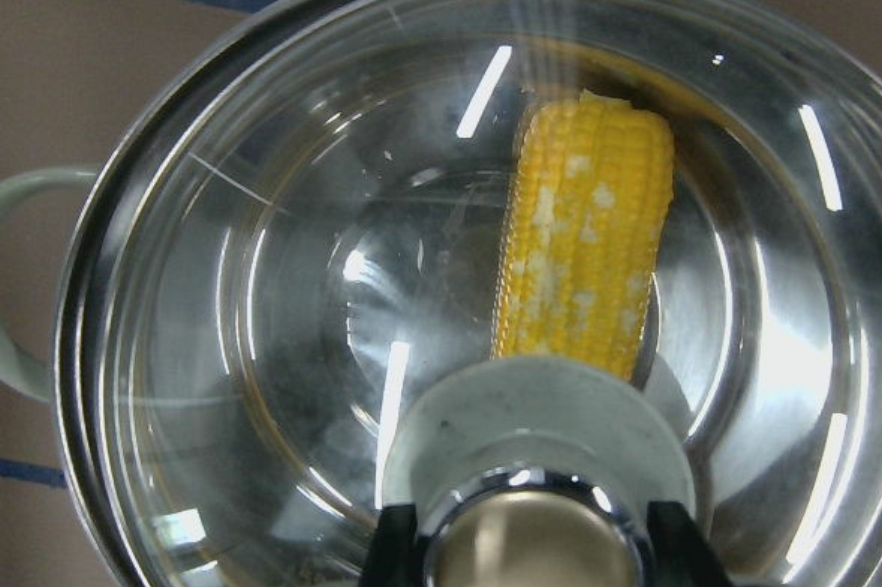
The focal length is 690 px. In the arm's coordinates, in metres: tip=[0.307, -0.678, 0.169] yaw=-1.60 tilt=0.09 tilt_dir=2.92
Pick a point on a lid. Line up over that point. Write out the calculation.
Lid: pixel (288, 247)
Where the gripper would land: (535, 544)
Offset right in the picture ≈ -0.088 m
Offset up in the picture ≈ 0.055 m
Picture right, in the arm's axes = (cos(yaw), sin(yaw)) = (cos(-1.60), sin(-1.60)) = (-0.029, -1.000)
Picture up, in the arm's axes = (-sin(yaw), cos(yaw)) = (1.000, -0.029)
Move = offset right * picture right + offset up * picture up = -0.088 * (-0.029, -1.000) + 0.055 * (1.000, -0.029) = (0.058, 0.086) m
Target = tip + move = (0.307, -0.678) + (0.058, 0.086) = (0.365, -0.592) m
Length of the move = sqrt(0.058^2 + 0.086^2) = 0.104 m
Lined up to begin with (within 0.02 m)? 0.104 >= 0.02, so no
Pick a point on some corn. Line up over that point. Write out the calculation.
Corn: pixel (590, 198)
Where the gripper would land: (535, 544)
Offset right in the picture ≈ 0.021 m
Offset up in the picture ≈ 0.076 m
Picture right, in the arm's axes = (cos(yaw), sin(yaw)) = (cos(-1.60), sin(-1.60)) = (-0.029, -1.000)
Picture up, in the arm's axes = (-sin(yaw), cos(yaw)) = (1.000, -0.029)
Move = offset right * picture right + offset up * picture up = 0.021 * (-0.029, -1.000) + 0.076 * (1.000, -0.029) = (0.075, -0.023) m
Target = tip + move = (0.307, -0.678) + (0.075, -0.023) = (0.382, -0.701) m
Length of the move = sqrt(0.075^2 + (-0.023)^2) = 0.078 m
Lined up to begin with (within 0.02 m)? 0.078 >= 0.02, so no
